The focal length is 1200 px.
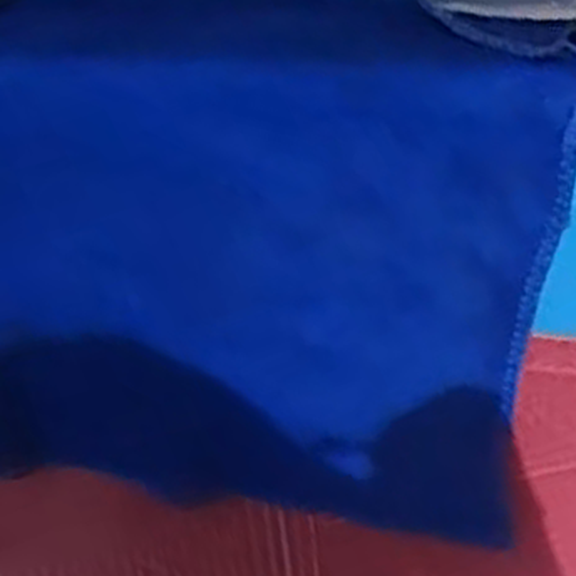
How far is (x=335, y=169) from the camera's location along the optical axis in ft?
1.35

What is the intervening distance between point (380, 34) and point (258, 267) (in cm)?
10.4

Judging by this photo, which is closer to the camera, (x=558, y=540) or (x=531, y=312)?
(x=531, y=312)

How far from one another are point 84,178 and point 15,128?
2.9cm

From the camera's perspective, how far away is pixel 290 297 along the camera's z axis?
437 mm

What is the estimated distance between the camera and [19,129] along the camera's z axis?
0.43m

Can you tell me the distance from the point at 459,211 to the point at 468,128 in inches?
1.09

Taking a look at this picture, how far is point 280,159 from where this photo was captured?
41.2 centimetres

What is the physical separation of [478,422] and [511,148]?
0.10 meters

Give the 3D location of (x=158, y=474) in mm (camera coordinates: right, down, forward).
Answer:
(-53, 76, 484)

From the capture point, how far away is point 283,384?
45.0cm

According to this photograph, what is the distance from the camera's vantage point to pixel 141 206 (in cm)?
43.5

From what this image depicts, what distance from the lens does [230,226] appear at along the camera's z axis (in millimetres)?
430

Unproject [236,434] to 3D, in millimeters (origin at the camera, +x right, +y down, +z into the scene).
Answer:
(-20, 57, 464)

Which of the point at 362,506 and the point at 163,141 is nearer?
the point at 163,141

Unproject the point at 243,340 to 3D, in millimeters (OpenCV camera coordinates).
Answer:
(-16, 20, 446)

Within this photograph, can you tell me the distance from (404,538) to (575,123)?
0.608 ft

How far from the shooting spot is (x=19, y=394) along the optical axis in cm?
47.1

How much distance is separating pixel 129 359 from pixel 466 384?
0.13 metres

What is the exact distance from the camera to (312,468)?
46.1 centimetres
